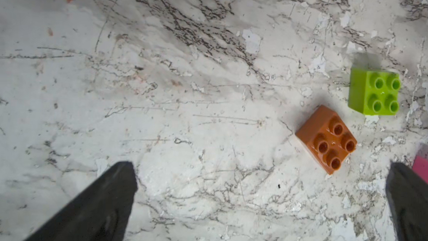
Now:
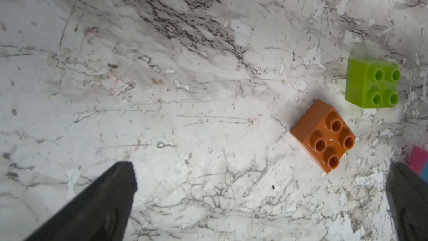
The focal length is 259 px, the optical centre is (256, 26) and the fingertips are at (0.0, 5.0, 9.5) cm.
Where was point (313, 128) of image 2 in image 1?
[316, 131]
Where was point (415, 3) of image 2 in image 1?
[416, 17]
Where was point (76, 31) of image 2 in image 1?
[109, 37]
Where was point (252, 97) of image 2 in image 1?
[261, 101]
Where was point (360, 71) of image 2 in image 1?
[362, 80]
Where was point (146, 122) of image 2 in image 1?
[165, 119]
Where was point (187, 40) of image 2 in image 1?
[203, 47]
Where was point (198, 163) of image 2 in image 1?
[210, 159]
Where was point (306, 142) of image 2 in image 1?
[310, 144]
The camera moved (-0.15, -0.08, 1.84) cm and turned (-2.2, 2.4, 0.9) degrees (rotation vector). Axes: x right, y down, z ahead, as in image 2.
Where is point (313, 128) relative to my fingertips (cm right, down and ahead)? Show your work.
Match in image 1: (316, 131)
Lens distortion: small, but non-square pixels can throw off triangulation
Depth by eye ≈ 17.5 cm
Right of the camera ≈ 3.8 cm
Down from the camera ≈ 6.4 cm
From the fingertips = (right, down, depth) - fingertips = (3.8, 6.4, 17.5) - (0.0, 5.0, 9.5) = (3.8, 1.4, 8.0) cm
Between the fingers? no
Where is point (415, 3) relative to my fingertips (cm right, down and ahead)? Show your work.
Match in image 1: (416, 17)
Lens distortion: small
Corrected for the turn = (416, 17) rotated by (2.2, -2.4, -0.9) degrees = (401, 5)
Disparity in x = 401 - 415 = -14 px
Pixels from centre = 401 - 256 = 145 px
Depth = (focal length × move right - pixels from centre × move ahead) / disparity = (259 × (-0.15) - 145 × 1.84) / (-14) = (-38.85 - 266.8) / (-14) = -305.65 / (-14) = 21.8 cm
Right of the camera = (x - centre x) × depth / focal length = (415 - 256) × 21.8 / 259 = 13.4 cm
Down from the camera = (y - centre y) × depth / focal length = (3 - 26) × 21.8 / 259 = -1.9 cm
From the fingertips = (right, down, depth) - fingertips = (13.4, -1.9, 21.8) - (0.0, 5.0, 9.5) = (13.4, -6.9, 12.3) cm
Between the fingers? no
